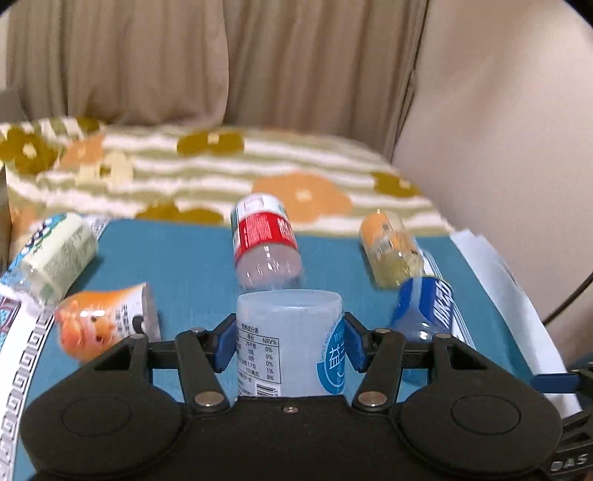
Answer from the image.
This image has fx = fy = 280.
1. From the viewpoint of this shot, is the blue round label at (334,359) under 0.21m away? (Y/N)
Y
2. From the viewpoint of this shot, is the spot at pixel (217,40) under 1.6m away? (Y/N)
Y
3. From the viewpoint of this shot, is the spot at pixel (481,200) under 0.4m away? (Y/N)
N
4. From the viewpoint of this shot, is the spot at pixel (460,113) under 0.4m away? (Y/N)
N
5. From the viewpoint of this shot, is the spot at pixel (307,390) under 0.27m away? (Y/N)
Y
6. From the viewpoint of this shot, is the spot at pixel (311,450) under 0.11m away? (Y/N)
Y
